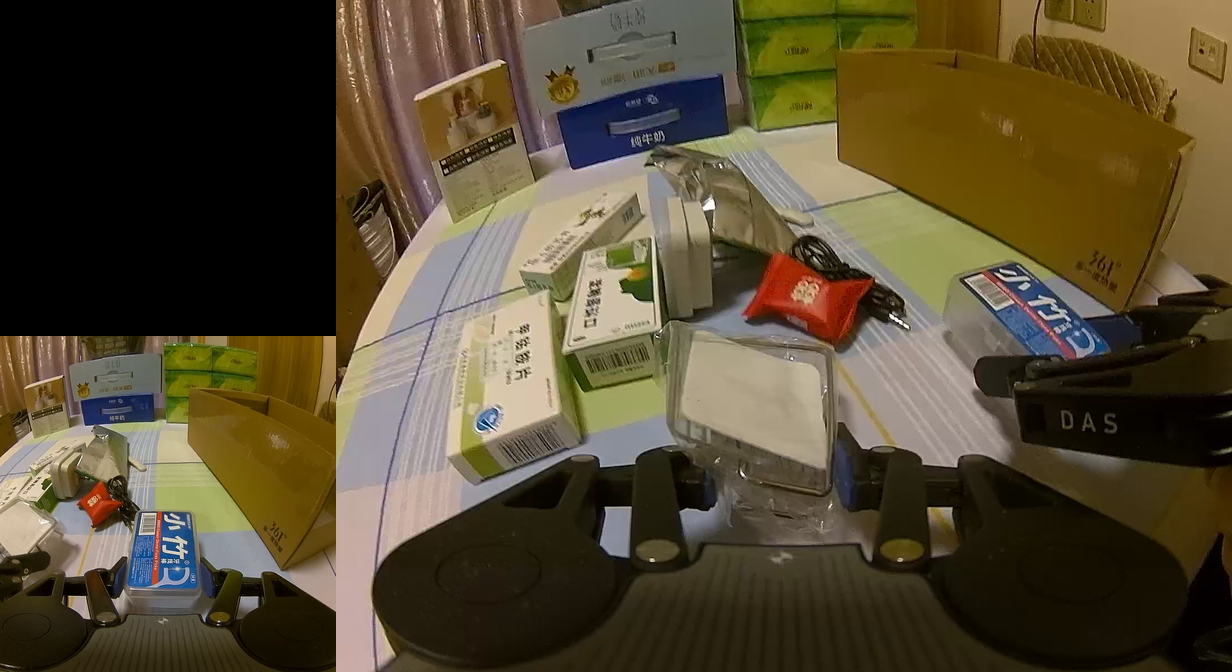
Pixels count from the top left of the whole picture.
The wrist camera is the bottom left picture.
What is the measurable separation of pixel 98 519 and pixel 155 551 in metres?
0.112

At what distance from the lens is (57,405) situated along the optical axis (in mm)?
471

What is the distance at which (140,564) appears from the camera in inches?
4.64

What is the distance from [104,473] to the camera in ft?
0.875

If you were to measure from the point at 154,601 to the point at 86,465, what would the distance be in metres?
0.214

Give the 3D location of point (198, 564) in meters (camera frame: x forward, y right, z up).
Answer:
(0.120, 0.020, -0.039)

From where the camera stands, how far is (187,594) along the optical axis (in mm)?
107

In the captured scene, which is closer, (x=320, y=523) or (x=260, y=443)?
(x=320, y=523)

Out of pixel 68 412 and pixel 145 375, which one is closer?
pixel 145 375

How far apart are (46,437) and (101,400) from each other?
0.209m

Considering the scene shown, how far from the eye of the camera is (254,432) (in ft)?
0.596

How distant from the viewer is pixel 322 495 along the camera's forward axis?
11.2cm

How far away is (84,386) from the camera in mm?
453

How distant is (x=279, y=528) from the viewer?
170 millimetres

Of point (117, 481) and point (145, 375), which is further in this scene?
point (145, 375)

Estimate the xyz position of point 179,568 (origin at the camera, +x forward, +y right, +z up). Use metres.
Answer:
(0.116, 0.007, -0.041)

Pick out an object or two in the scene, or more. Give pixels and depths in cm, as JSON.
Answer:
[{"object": "brown cardboard box", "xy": [274, 439], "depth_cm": 15.5}, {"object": "pastel checked tablecloth", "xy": [179, 460], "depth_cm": 35.1}]

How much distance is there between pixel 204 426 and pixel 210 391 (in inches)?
4.16
